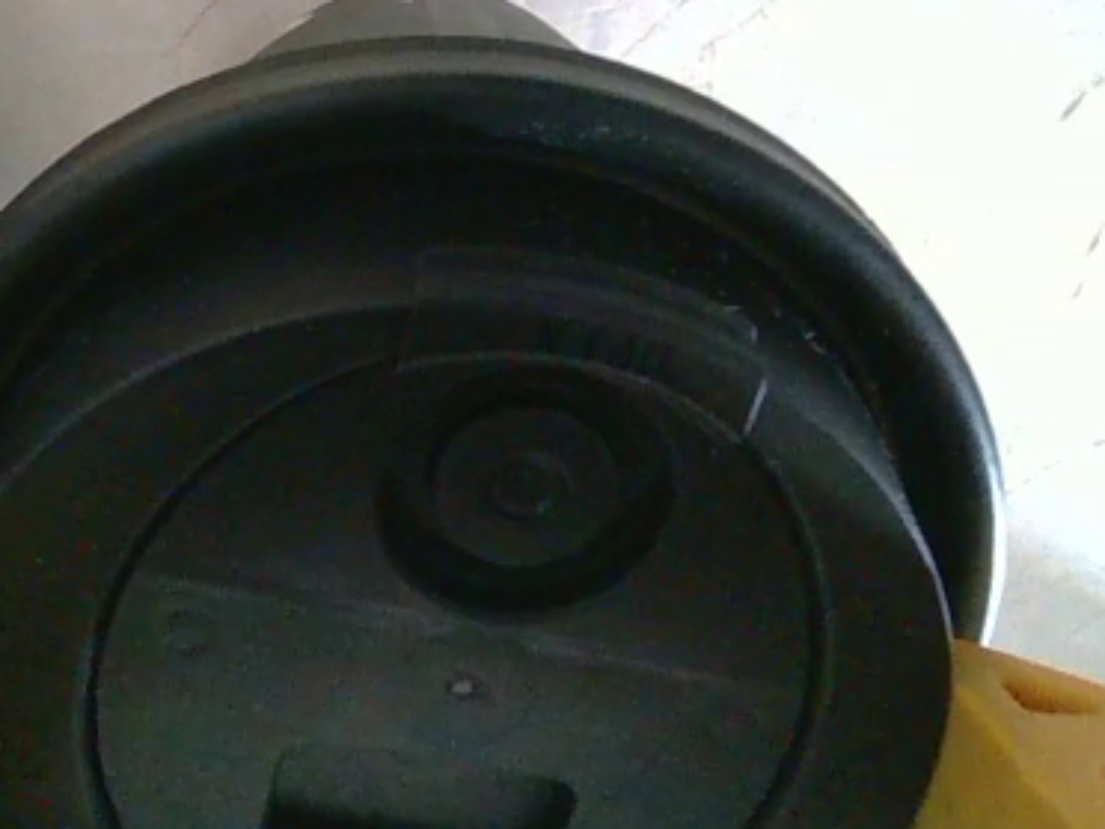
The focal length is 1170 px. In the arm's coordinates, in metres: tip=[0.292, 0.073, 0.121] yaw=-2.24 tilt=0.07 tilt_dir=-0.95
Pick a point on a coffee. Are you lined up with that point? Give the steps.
Coffee: at (467, 574)
Spot straight below the gripper: (441, 720)
Offset right in the image ~ 0.002 m
Offset up in the image ~ 0.019 m
Image right, in the arm's axes = (cos(yaw), sin(yaw)) = (cos(-2.24), sin(-2.24)) = (-0.620, -0.784)
Image up, in the arm's axes = (-sin(yaw), cos(yaw)) = (0.784, -0.620)
Move = offset right * image right + offset up * image up = 0.002 * (-0.620, -0.784) + 0.019 * (0.784, -0.620) = (0.014, -0.013) m
New position = tip + move = (0.292, 0.073) + (0.014, -0.013) = (0.306, 0.060) m
Length of the move = sqrt(0.014**2 + (-0.013)**2) = 0.019 m
Lined up (within 0.02 m)? 0.019 < 0.02, so yes
